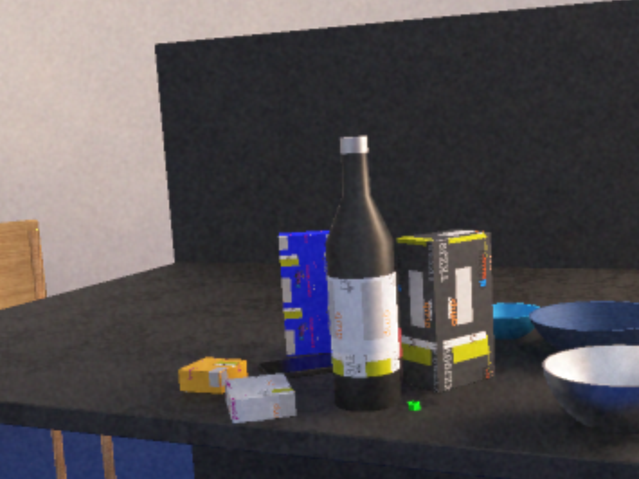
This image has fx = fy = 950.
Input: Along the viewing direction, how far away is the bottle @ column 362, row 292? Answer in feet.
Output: The distance between the camera and the bottle @ column 362, row 292 comes out to 3.4 feet.
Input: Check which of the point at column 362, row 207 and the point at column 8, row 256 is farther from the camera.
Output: In this photo, of the point at column 362, row 207 and the point at column 8, row 256, the more distant one is the point at column 8, row 256.
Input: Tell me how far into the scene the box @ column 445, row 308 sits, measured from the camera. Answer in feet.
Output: The camera is separated from the box @ column 445, row 308 by 3.6 feet.
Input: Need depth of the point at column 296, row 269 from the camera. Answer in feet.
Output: Relative to the camera, the point at column 296, row 269 sits at a depth of 4.3 feet.
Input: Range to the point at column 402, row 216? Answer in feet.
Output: Relative to the camera, the point at column 402, row 216 sits at a depth of 6.7 feet.
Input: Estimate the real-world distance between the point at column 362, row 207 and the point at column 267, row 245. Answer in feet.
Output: The distance from the point at column 362, row 207 to the point at column 267, row 245 is 3.9 feet.
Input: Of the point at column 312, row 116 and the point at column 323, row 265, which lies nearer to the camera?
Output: The nearer to the camera, of the point at column 312, row 116 and the point at column 323, row 265, is the point at column 323, row 265.
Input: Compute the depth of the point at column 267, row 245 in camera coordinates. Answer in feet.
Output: The camera sees the point at column 267, row 245 at a depth of 7.3 feet.
